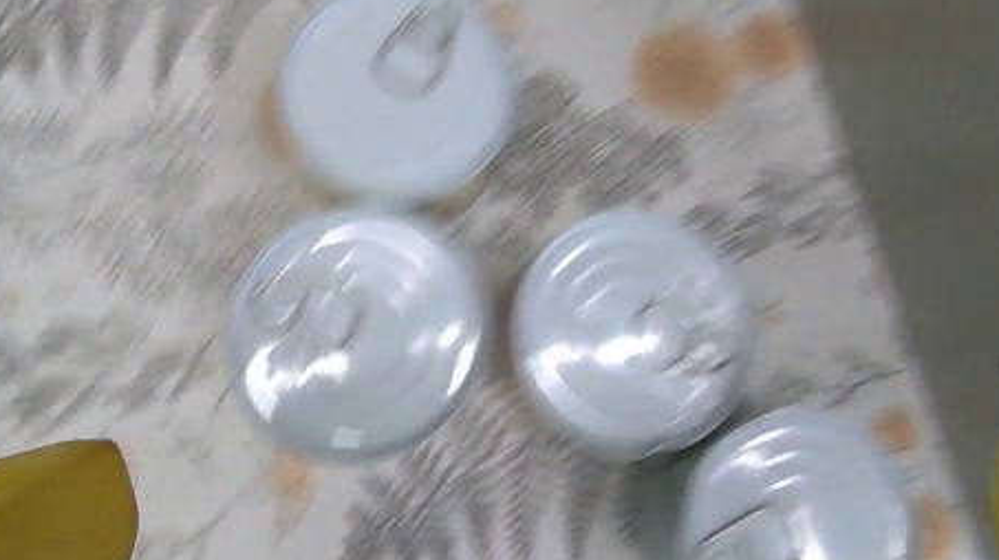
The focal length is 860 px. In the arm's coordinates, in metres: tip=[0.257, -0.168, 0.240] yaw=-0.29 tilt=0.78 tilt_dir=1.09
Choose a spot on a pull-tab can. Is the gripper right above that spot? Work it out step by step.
Pull-tab can: at (395, 93)
Going straight down, the gripper lands at: (443, 447)
Offset right in the image ≈ -0.021 m
Offset up in the image ≈ 0.108 m
Image right, in the arm's axes = (cos(yaw), sin(yaw)) = (cos(-0.29), sin(-0.29)) = (0.958, -0.286)
Image up, in the arm's axes = (-sin(yaw), cos(yaw)) = (0.286, 0.958)
Move = offset right · image right + offset up · image up = -0.021 · (0.958, -0.286) + 0.108 · (0.286, 0.958) = (0.011, 0.109) m
Goal = tip + move = (0.257, -0.168) + (0.011, 0.109) = (0.268, -0.059) m
Distance to move = √(0.011² + 0.109²) = 0.110 m
Lined up (within 0.02 m)? 0.110 ≥ 0.02, so no
